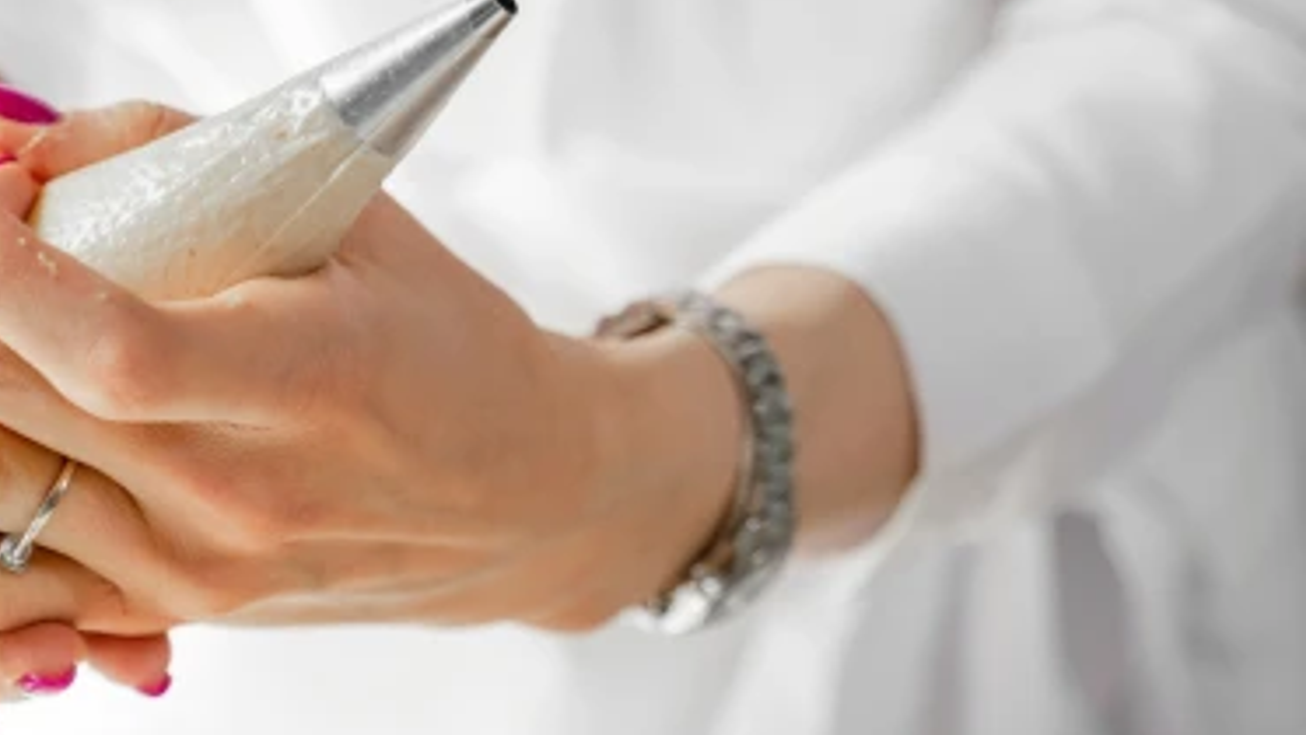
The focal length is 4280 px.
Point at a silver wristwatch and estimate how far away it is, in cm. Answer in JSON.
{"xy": [754, 481], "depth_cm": 83.0}
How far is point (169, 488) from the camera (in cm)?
73.0
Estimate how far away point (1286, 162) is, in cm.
89.6
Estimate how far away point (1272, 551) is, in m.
0.973
